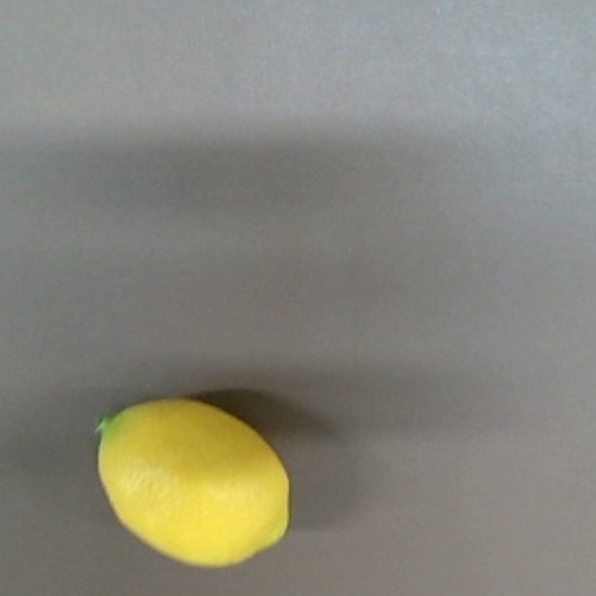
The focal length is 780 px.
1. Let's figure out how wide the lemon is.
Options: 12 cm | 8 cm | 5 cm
8 cm
